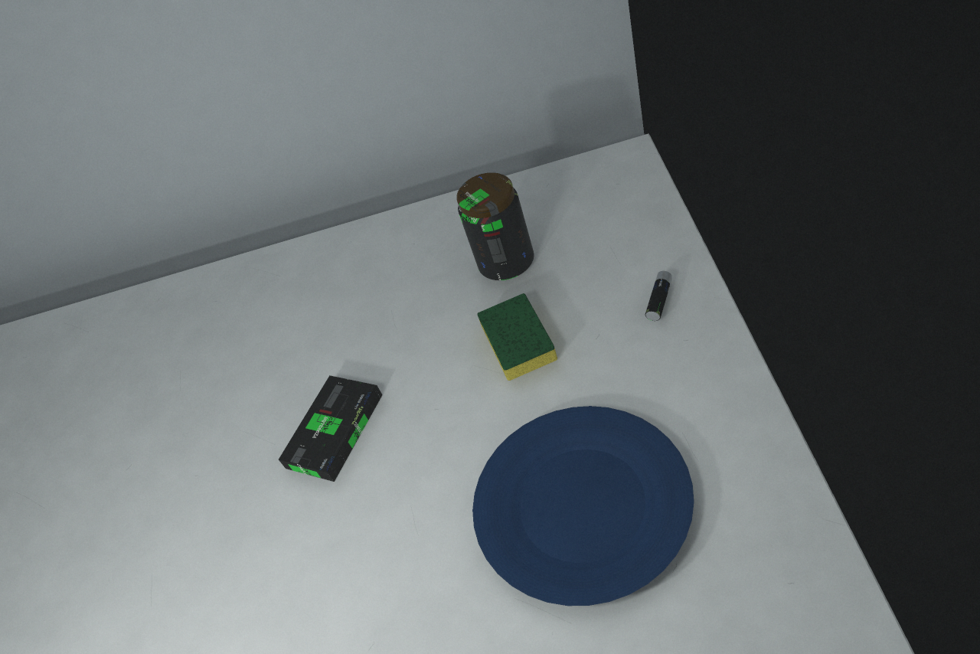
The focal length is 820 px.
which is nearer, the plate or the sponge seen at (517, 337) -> plate
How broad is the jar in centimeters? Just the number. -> 7.3
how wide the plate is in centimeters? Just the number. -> 21.9
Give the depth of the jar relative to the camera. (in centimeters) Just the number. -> 99.1
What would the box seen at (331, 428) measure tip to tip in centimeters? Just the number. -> 12.6
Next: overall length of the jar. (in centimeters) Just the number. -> 13.6
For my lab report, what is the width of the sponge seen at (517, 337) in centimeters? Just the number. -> 6.4
